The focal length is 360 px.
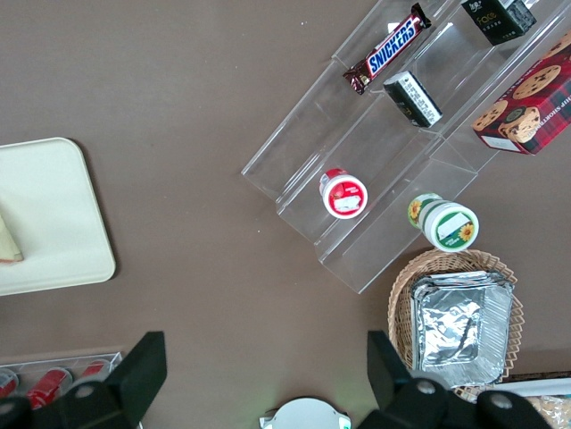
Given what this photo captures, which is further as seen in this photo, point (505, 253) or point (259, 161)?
point (505, 253)

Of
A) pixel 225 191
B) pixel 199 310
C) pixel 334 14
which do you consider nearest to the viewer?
pixel 334 14

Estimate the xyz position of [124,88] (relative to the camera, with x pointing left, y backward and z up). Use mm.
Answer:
(259, -555, 193)

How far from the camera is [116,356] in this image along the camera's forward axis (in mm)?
693

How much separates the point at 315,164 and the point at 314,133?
0.168ft

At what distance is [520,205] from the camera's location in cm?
62.9

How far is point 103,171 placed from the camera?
23.33 inches

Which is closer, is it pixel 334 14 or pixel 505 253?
pixel 334 14

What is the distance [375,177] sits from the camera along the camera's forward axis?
24.04 inches

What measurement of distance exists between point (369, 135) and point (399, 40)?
158mm

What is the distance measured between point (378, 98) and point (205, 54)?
0.908 ft

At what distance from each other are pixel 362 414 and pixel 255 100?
678mm

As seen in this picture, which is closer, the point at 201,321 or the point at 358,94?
the point at 358,94

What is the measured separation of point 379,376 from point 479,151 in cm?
52.1

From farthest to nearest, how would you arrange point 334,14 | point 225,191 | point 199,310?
point 199,310
point 225,191
point 334,14

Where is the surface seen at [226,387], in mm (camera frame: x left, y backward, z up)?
(132, -723, -357)

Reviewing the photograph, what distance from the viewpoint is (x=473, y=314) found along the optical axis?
24.11 inches

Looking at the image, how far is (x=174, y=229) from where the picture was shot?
0.62 metres

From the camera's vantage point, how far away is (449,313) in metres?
0.61

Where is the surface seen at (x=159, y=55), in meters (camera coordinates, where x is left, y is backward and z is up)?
(0.201, -0.542, 0.238)

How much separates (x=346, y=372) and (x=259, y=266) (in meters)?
0.29

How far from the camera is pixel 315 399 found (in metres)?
0.74

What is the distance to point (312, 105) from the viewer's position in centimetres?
56.6
